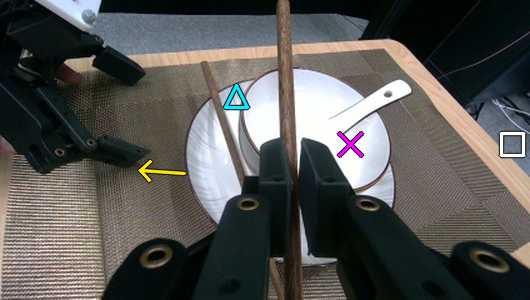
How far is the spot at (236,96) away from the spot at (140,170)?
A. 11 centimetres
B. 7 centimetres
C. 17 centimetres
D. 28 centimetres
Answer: A. 11 centimetres
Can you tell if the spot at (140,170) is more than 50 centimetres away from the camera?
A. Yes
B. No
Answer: B. No
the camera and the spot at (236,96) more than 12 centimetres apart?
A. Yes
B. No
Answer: A. Yes
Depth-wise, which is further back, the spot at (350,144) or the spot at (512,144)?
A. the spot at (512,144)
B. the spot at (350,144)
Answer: A. the spot at (512,144)
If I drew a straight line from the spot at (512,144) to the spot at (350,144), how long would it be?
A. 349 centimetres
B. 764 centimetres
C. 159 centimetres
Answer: C. 159 centimetres
